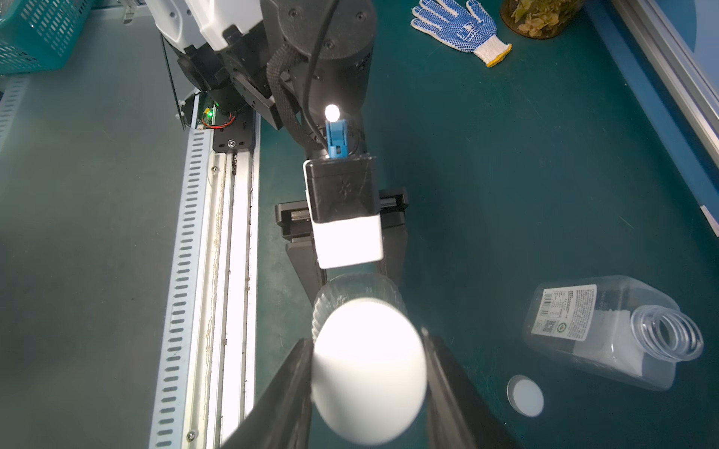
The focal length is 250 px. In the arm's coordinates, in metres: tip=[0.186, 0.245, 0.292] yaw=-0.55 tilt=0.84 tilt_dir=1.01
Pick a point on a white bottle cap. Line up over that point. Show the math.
White bottle cap: pixel (367, 369)
Where the gripper would land: (373, 356)
Gap right in the image ≈ -0.002 m
Gap up in the image ≈ -0.002 m
Image right, in the arm's axes = (cos(yaw), sin(yaw)) = (cos(-0.55), sin(-0.55)) = (0.853, -0.523)
Image up, in the arm's axes = (-sin(yaw), cos(yaw)) = (0.523, 0.853)
Move = gap right × image right + gap up × image up = -0.002 × (0.853, -0.523) + (-0.002) × (0.523, 0.853) = (-0.003, -0.001) m
Goal = tip + move = (0.186, 0.245) + (-0.003, -0.001) = (0.183, 0.244) m
Length of the move = √((-0.003)² + (-0.001)²) = 0.003 m
Lined up before moving (within 0.02 m)? 0.003 < 0.02, so yes
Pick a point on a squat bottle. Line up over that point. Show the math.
Squat bottle: pixel (607, 330)
Where the gripper would land: (373, 356)
Gap right in the image ≈ 0.230 m
Gap up in the image ≈ 0.004 m
Image right, in the arm's axes = (cos(yaw), sin(yaw)) = (cos(-0.55), sin(-0.55)) = (0.853, -0.523)
Image up, in the arm's axes = (-sin(yaw), cos(yaw)) = (0.523, 0.853)
Move = gap right × image right + gap up × image up = 0.230 × (0.853, -0.523) + 0.004 × (0.523, 0.853) = (0.198, -0.117) m
Goal = tip + move = (0.186, 0.245) + (0.198, -0.117) = (0.384, 0.128) m
Length of the move = √(0.198² + (-0.117)²) = 0.230 m
Lined up before moving (within 0.02 m)? 0.230 ≥ 0.02, so no
